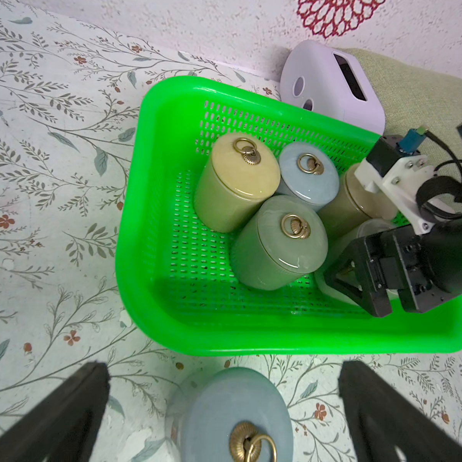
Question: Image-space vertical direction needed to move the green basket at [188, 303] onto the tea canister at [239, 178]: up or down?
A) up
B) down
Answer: A

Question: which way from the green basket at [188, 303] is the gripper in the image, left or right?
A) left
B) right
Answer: B

